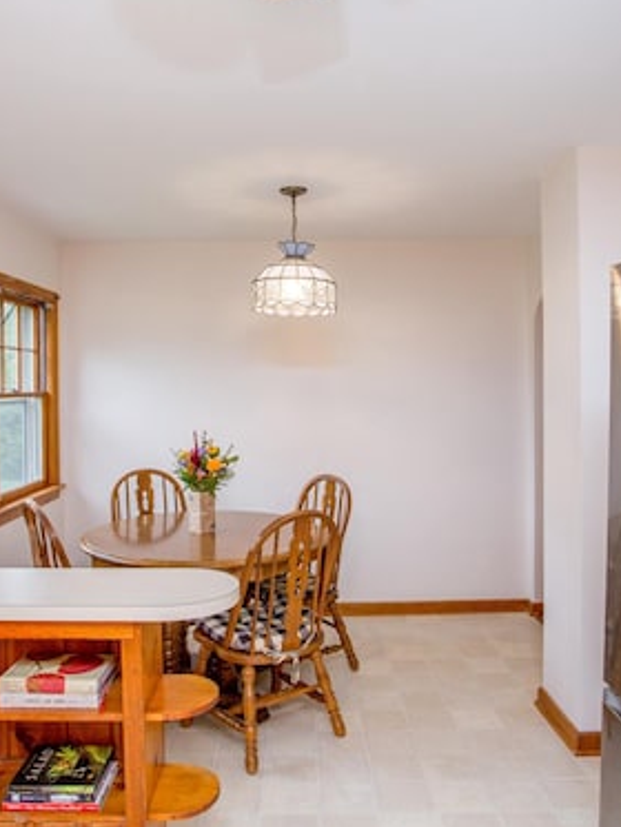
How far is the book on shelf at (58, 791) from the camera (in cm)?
173.3
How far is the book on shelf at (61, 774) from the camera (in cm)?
180.5
